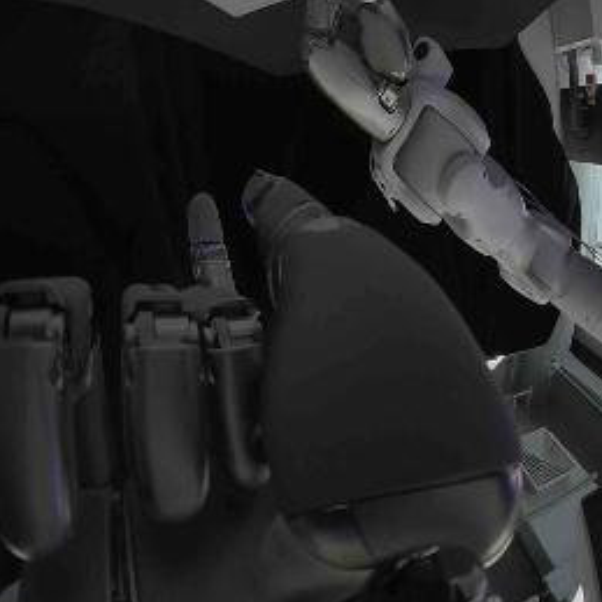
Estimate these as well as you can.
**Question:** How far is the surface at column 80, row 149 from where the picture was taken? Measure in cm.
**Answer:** 54.3 centimeters

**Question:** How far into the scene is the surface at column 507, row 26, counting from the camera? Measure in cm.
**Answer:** 42.9 centimeters

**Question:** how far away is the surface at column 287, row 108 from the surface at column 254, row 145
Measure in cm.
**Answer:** 15.4 centimeters

